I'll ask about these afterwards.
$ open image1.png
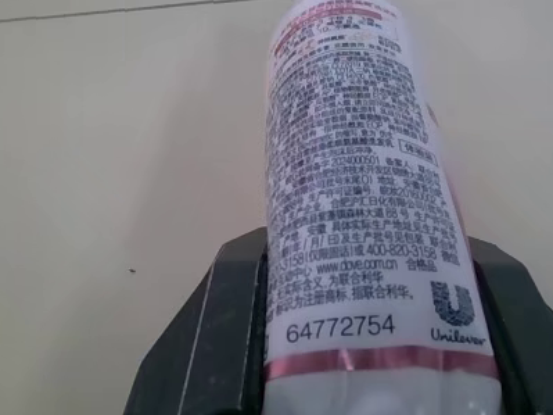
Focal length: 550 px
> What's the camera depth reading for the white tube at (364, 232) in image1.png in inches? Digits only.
2.5
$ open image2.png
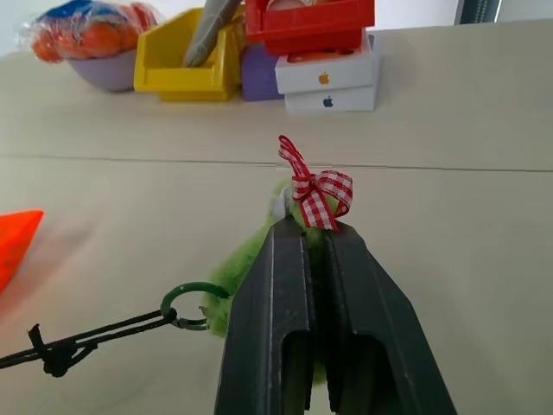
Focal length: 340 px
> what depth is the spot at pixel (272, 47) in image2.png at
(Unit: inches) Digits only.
14.3
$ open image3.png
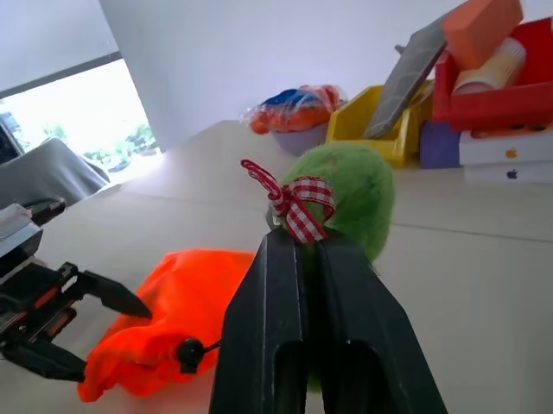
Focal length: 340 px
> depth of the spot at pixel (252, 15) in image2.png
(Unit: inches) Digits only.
14.2
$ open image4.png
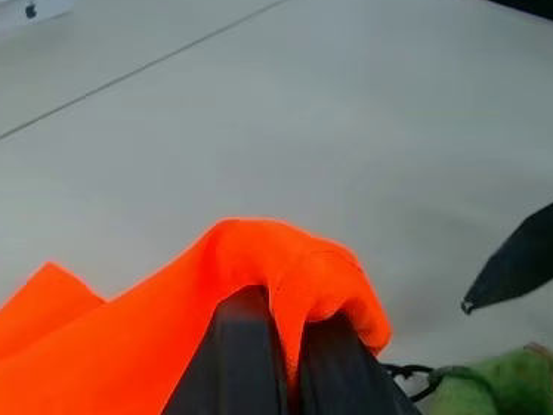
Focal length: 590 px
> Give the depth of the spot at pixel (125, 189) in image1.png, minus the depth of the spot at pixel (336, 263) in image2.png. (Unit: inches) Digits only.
2.7
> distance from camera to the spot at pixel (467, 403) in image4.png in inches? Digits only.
8.0
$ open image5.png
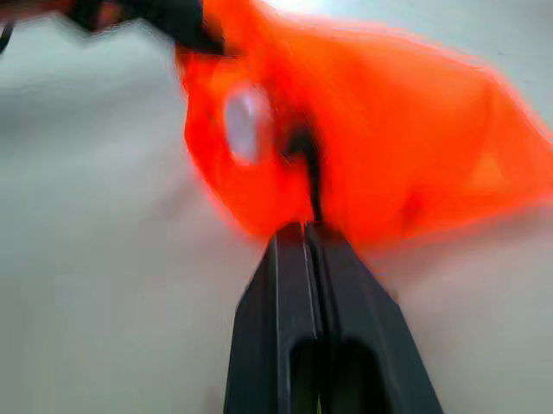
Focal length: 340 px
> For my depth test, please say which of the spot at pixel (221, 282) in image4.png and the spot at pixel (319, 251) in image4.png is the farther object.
spot at pixel (221, 282) in image4.png
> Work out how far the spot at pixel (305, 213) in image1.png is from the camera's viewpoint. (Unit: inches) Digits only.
2.7
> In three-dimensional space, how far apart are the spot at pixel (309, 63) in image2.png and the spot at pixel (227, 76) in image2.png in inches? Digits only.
4.7
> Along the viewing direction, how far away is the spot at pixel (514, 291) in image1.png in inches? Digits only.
2.6
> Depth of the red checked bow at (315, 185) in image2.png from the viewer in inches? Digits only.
3.3
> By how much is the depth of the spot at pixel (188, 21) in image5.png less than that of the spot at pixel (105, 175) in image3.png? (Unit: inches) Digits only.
38.4
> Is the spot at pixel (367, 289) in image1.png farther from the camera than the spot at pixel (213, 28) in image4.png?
no
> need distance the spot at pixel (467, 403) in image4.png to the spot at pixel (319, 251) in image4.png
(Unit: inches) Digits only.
5.8
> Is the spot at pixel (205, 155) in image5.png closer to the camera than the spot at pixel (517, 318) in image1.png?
no
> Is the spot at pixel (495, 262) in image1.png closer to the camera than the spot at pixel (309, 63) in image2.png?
yes
